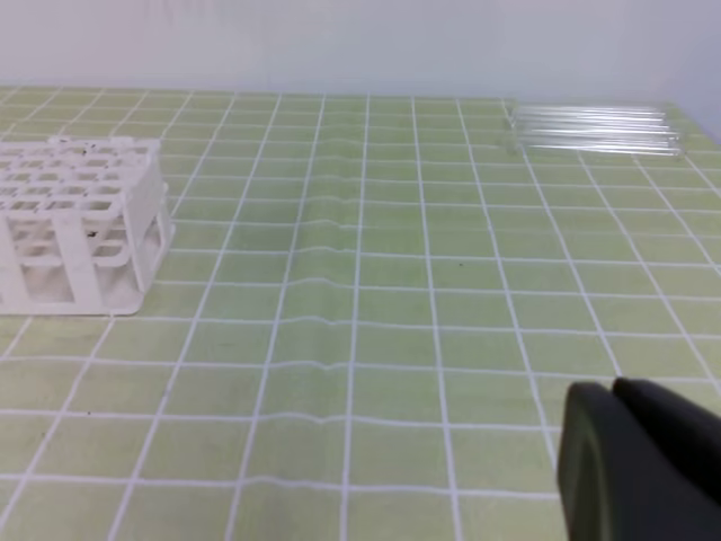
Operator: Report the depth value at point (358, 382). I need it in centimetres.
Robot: Roughly 35.5cm from the viewpoint.
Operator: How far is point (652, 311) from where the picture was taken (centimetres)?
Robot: I'd estimate 41.2cm.
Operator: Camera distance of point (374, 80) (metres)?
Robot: 0.739m.
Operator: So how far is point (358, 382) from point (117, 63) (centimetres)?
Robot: Looks like 55.3cm.
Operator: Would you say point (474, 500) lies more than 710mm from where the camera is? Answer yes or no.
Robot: no
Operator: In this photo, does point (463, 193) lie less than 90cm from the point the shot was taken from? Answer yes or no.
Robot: yes
